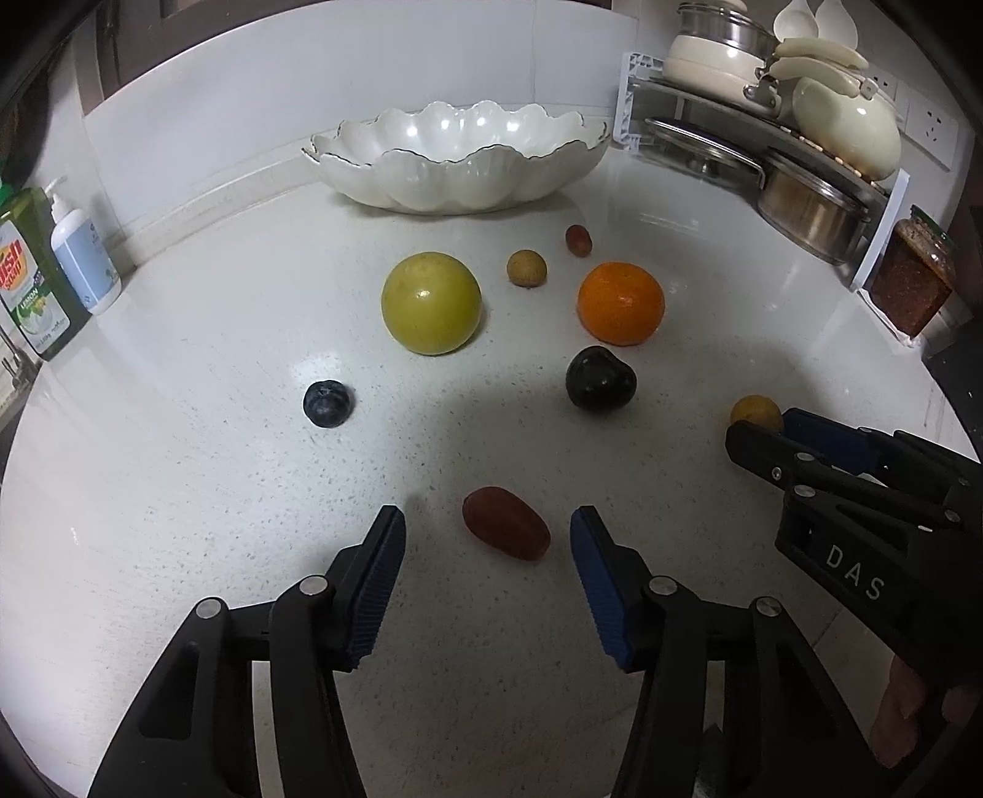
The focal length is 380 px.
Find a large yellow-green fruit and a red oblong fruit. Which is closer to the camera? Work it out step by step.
Large yellow-green fruit: pixel (431, 303), depth ≈ 15.7 cm
Red oblong fruit: pixel (504, 531), depth ≈ 12.1 cm
Comparison: 12.1 < 15.7
Closer: red oblong fruit
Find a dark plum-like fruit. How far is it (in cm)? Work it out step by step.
Pixel: (599, 378)
Edges: (571, 361), (625, 404)
Size in pixels = sqrt((625 - 571)^2 + (404 - 361)^2) = 69 px
True size ≈ 2.9 cm
Depth = focal length * true size / size in pixels = 380 * 2.9 / 69 = 16.0 cm
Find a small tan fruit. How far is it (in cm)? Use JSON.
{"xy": [526, 268], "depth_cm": 20.4}
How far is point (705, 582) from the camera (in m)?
0.117
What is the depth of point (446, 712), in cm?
9.5
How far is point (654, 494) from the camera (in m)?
0.140
